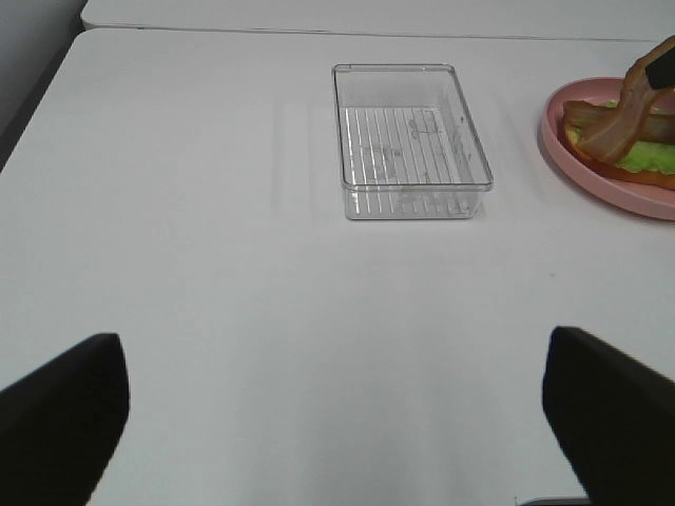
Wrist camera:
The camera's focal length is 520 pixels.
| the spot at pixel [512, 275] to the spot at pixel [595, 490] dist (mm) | 356 |
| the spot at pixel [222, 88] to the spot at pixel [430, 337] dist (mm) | 379 |
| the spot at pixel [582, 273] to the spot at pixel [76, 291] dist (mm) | 419 |
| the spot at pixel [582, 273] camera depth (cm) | 44.8 |
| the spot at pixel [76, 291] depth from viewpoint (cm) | 41.8 |
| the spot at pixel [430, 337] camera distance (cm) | 40.2 |
